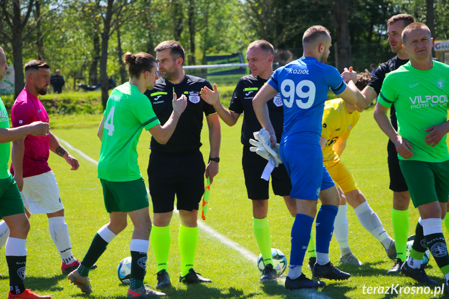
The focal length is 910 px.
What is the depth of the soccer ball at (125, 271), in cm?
896.1
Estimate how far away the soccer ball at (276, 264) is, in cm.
930.5
